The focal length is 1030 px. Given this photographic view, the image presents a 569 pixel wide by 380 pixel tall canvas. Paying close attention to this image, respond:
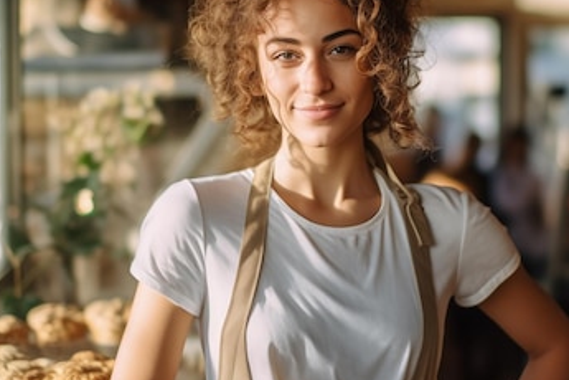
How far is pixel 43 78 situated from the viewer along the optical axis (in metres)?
3.67

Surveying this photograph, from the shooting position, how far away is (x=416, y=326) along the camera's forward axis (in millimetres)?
1610

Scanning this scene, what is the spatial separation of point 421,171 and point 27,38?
3345 mm

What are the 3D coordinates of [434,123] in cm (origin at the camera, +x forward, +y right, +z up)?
(740, 108, 48)

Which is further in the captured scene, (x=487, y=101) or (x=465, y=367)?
(x=487, y=101)

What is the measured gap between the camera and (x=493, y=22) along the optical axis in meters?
8.45

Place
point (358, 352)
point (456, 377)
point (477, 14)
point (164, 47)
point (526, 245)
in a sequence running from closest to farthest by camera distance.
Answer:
point (358, 352), point (164, 47), point (456, 377), point (526, 245), point (477, 14)

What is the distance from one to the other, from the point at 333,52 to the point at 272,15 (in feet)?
0.36

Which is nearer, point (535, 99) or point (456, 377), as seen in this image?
point (456, 377)

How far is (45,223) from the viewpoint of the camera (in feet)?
11.1

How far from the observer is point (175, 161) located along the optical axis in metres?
3.46

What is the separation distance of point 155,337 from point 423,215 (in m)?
0.48

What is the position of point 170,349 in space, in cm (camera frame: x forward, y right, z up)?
(155, -17, -24)

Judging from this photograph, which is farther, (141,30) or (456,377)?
(456,377)

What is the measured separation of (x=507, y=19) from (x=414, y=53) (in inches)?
272

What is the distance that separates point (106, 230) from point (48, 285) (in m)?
0.32

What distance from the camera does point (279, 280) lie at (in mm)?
1586

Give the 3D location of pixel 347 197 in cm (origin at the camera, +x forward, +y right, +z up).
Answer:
(172, 10, -1)

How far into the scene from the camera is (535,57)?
8497 mm

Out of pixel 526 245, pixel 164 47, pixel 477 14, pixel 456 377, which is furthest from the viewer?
pixel 477 14

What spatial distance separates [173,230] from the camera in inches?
61.4

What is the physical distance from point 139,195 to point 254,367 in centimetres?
193

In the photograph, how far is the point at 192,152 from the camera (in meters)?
3.11
